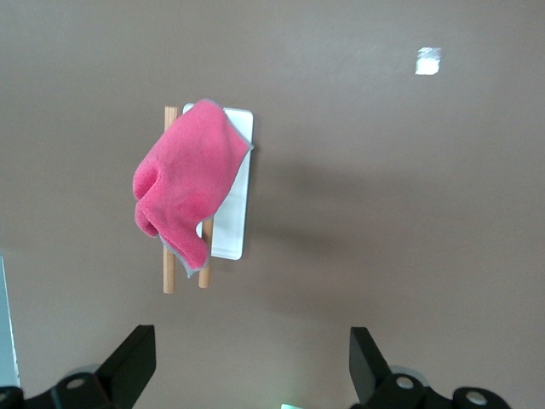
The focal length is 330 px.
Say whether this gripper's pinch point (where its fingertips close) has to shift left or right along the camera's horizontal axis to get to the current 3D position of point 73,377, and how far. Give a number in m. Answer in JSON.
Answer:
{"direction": "left", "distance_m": 0.053}

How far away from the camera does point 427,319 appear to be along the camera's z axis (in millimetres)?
543

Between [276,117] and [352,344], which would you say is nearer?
[352,344]

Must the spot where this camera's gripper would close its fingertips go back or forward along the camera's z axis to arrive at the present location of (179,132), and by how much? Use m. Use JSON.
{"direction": "forward", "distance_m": 0.199}

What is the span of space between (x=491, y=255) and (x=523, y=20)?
1.037 ft

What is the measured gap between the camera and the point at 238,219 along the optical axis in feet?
1.73

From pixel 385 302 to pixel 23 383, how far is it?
0.79 metres

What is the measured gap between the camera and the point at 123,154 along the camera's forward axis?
1.737 feet

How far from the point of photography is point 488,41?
41.5 cm

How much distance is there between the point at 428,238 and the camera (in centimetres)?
50.2

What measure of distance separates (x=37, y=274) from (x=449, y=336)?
2.484ft

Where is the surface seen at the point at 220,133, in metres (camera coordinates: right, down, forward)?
(-0.065, -0.090, 0.397)

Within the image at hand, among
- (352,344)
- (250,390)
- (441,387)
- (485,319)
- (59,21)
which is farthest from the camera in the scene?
(250,390)

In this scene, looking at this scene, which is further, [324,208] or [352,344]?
[324,208]

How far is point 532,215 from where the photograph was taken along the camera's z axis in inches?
18.54

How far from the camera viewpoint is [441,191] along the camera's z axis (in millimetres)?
478

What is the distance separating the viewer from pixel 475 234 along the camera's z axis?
1.609 ft

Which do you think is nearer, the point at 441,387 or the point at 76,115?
the point at 76,115

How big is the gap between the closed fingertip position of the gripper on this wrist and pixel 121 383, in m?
0.07

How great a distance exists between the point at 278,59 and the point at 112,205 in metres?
0.36

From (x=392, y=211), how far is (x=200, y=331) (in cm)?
40.6

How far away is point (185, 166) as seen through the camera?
1.212 ft

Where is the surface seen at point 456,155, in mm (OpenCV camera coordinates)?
(255, -74, 461)

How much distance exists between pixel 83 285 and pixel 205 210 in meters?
0.37

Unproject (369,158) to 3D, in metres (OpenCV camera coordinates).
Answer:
(0.136, -0.073, 0.479)

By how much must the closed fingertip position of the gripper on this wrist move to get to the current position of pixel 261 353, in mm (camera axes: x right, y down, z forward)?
(-14, 206, 445)

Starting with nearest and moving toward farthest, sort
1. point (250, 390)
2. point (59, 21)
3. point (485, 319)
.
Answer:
1. point (59, 21)
2. point (485, 319)
3. point (250, 390)
